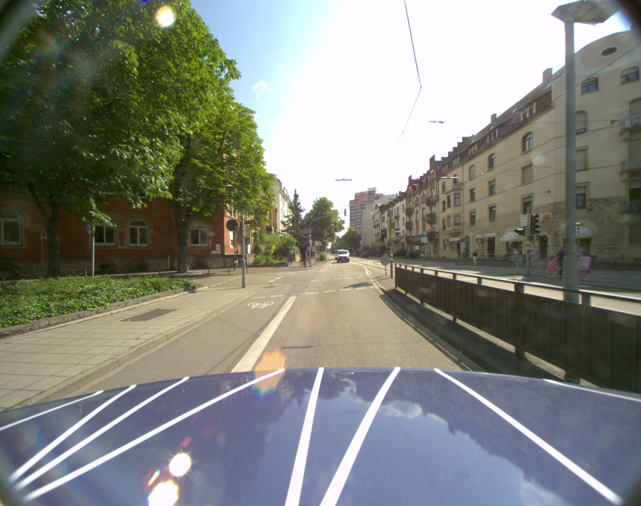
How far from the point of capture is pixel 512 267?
20.2m

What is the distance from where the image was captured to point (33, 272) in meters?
14.7

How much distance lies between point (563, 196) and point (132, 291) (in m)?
32.9

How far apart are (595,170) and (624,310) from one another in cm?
2395

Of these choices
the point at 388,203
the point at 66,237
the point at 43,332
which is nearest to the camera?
the point at 43,332

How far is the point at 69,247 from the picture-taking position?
52.5 feet

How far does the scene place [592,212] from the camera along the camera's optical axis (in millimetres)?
20375

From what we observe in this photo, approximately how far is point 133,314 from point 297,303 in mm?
4707

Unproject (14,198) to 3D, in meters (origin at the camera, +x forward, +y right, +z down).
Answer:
(14.18, -19.33, -3.62)

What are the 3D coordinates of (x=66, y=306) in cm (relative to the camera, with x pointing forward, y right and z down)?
(554, -629, 125)

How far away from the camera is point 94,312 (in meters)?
5.62

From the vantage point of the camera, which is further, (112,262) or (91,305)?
(112,262)

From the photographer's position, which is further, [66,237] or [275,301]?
[66,237]

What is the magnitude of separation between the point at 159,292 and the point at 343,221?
6248cm

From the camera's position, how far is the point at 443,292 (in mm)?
4660

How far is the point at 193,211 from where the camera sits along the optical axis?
17606mm

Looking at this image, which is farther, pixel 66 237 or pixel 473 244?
pixel 473 244

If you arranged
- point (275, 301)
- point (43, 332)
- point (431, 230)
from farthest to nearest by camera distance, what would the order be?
1. point (431, 230)
2. point (275, 301)
3. point (43, 332)

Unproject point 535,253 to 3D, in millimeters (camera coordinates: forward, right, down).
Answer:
(23467, 22323, -227)

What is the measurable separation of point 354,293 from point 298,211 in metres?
32.6

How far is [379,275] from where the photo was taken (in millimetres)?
15139

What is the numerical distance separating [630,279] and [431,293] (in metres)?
14.8

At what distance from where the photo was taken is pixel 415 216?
53.7 metres
